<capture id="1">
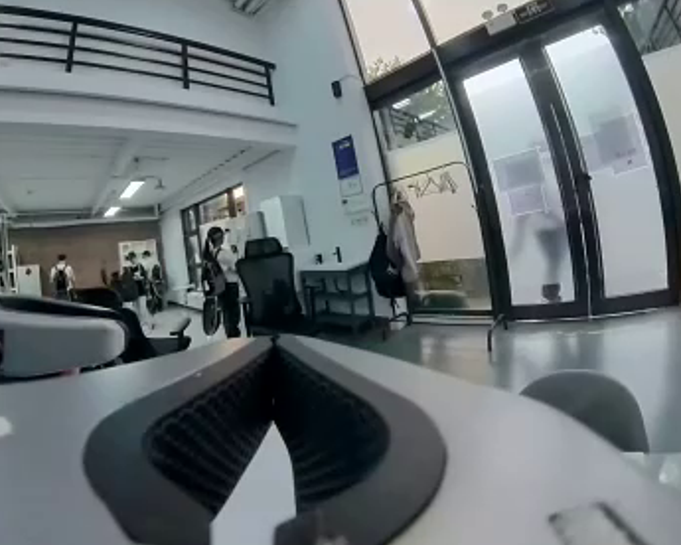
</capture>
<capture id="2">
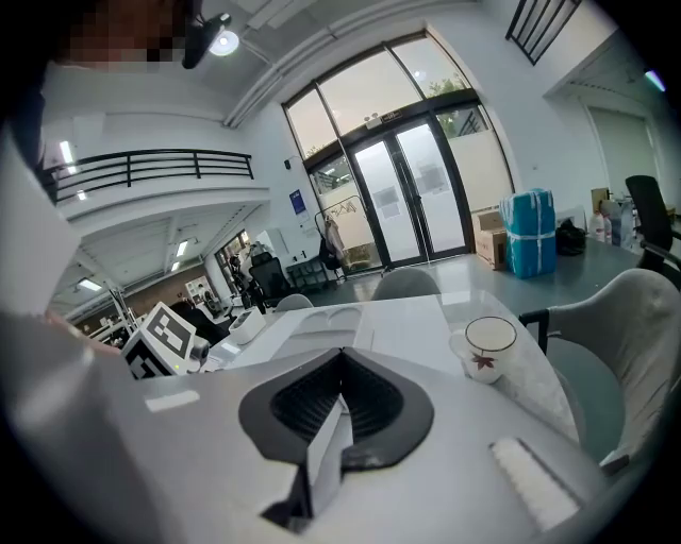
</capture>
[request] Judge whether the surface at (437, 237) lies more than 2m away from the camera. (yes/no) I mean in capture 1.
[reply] yes
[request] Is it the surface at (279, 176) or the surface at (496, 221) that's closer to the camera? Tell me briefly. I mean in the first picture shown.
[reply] Looks like the surface at (496, 221).
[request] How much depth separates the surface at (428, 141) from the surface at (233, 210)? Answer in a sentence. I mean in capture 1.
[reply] The gap is 1.99m.
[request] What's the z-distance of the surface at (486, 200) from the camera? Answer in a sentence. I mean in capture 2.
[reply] The surface at (486, 200) sits about 1.86m away.
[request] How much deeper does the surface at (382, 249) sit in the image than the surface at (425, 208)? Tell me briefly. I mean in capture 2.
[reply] Around 0.52m deeper.
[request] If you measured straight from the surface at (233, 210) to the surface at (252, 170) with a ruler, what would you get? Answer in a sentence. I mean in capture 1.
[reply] They're about 0.93m apart.
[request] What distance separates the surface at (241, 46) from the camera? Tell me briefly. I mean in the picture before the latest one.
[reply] Looks like 2.96m.
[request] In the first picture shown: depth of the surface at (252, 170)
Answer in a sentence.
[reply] The depth is 4.06m.
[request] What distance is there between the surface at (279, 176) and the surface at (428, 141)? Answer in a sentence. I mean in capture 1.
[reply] I'd say 1.97m.
